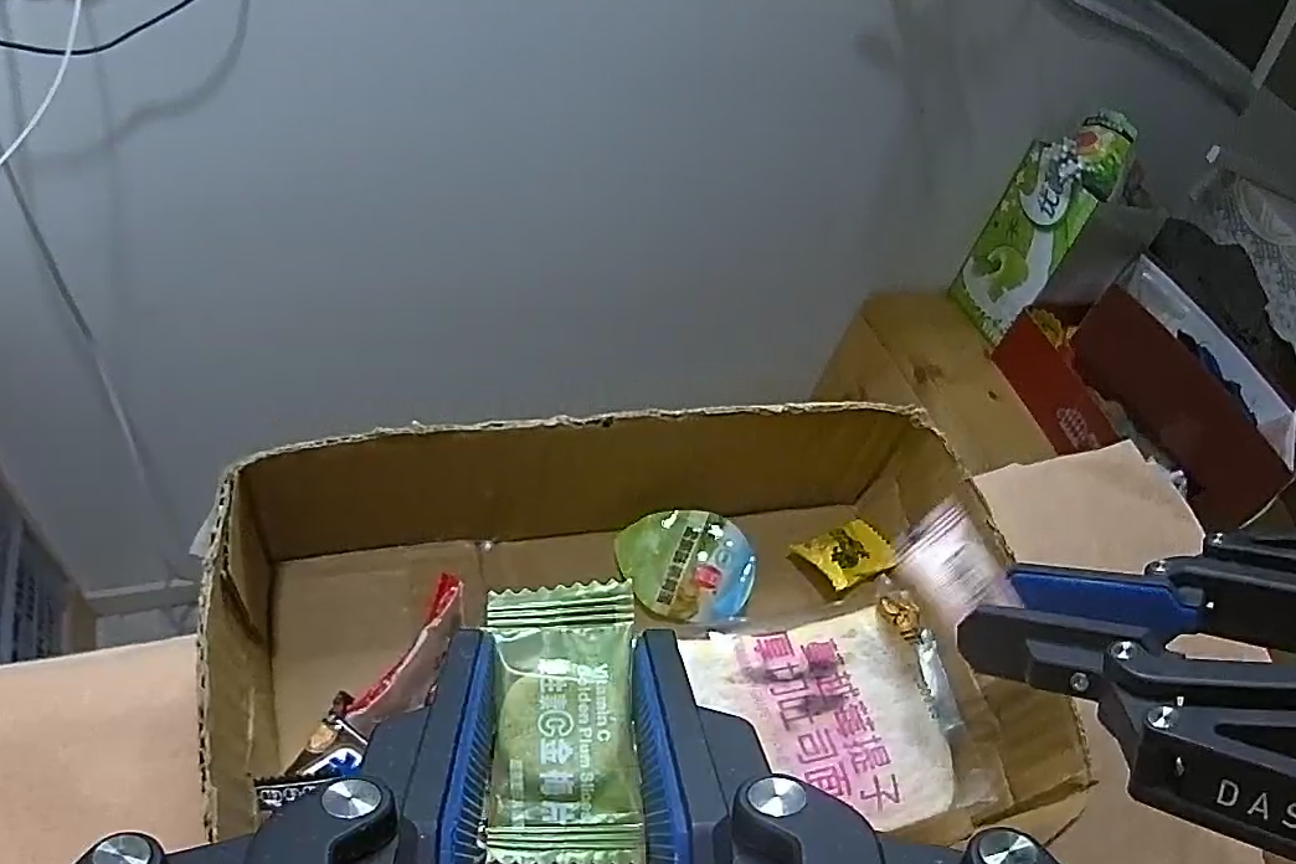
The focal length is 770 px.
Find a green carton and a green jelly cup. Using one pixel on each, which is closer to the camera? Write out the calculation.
Green carton: at (1050, 216), depth ~ 70.2 cm
Green jelly cup: at (690, 564), depth ~ 26.2 cm
Compare the depths: 26.2 < 70.2
Closer to the camera: green jelly cup
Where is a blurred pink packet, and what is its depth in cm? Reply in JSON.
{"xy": [945, 558], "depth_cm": 17.5}
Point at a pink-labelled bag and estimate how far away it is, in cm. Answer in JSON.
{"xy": [827, 725], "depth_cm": 21.6}
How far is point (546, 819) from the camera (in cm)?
10.5
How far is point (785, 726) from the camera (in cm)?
21.6
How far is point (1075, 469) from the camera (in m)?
0.36
